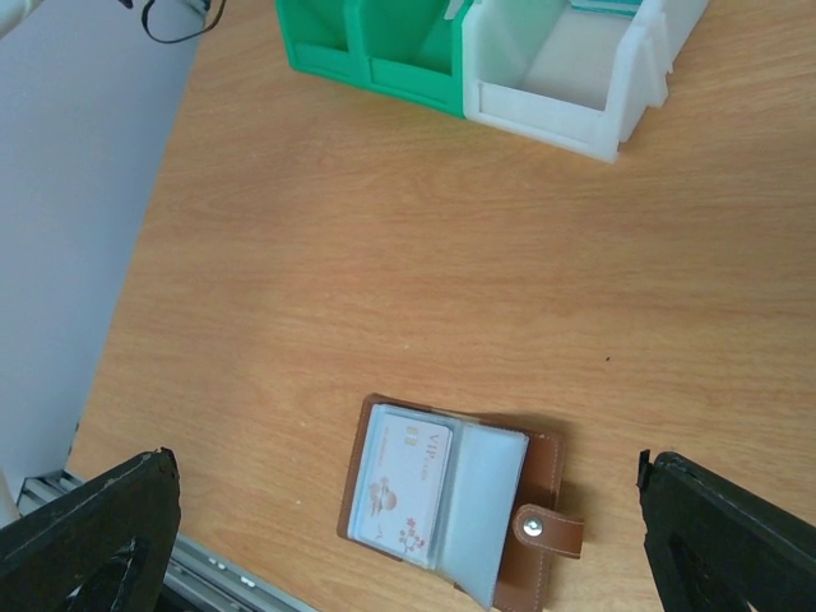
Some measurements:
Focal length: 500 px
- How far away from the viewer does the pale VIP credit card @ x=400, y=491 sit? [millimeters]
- It's roughly 340 millimeters from the lens.
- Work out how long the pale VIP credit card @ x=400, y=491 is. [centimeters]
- I make the pale VIP credit card @ x=400, y=491 about 9 centimeters.
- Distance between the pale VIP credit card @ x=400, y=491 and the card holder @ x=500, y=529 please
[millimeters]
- Straight line: 87 millimeters.
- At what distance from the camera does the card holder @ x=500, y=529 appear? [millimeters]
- Estimated at 272 millimeters.
